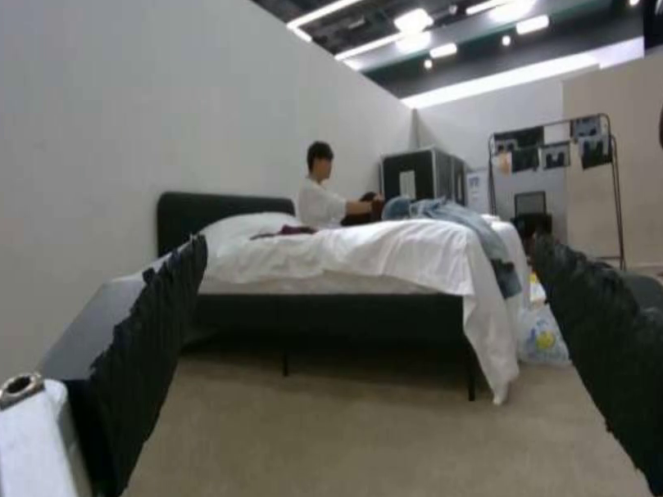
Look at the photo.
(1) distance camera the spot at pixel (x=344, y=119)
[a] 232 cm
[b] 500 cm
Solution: b
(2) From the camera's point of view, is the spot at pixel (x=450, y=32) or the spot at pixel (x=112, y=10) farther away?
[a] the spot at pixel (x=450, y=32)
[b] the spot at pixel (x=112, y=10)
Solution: a
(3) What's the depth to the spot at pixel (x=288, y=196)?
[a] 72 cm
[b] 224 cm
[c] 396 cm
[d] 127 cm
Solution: c
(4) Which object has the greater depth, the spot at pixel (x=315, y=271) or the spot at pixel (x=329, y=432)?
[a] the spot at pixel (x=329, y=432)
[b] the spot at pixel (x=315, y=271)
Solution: b
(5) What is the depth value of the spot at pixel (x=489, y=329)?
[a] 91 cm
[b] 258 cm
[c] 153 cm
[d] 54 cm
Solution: c
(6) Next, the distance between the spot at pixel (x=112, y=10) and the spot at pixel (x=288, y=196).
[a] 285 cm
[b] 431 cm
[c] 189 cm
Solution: c
